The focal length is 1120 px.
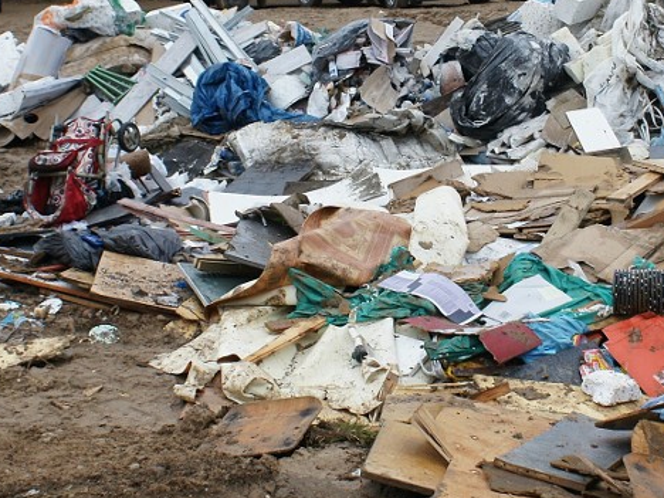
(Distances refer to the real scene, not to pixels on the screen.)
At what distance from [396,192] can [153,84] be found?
3964 mm

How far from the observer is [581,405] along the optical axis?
548 cm

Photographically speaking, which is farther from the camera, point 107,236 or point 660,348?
point 107,236

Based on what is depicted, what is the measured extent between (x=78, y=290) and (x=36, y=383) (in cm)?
125

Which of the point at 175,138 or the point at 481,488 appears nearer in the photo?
the point at 481,488

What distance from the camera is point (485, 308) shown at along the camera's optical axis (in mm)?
6380

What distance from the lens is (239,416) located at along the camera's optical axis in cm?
545

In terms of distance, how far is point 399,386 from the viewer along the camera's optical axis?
18.5 feet

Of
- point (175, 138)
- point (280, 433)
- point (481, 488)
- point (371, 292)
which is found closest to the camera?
point (481, 488)

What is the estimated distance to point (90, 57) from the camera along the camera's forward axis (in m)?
12.8

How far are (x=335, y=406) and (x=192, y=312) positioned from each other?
5.01ft

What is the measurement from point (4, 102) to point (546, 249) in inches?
282

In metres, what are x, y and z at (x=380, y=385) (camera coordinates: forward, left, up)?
(5.61, -0.24, -0.68)

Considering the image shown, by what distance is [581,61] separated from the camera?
10167mm

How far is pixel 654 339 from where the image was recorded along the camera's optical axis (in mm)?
5832

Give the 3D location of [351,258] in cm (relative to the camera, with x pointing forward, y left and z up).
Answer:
(681, -12, -6)

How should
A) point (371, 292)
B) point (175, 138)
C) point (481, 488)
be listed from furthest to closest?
point (175, 138) → point (371, 292) → point (481, 488)

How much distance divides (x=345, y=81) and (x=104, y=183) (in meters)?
3.56

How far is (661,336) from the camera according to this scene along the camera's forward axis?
5828mm

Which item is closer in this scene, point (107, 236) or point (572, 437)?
point (572, 437)

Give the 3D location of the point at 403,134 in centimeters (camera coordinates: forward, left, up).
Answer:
(993, -64, 102)

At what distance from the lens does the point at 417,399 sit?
17.5 feet

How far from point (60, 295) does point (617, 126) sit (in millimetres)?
5008
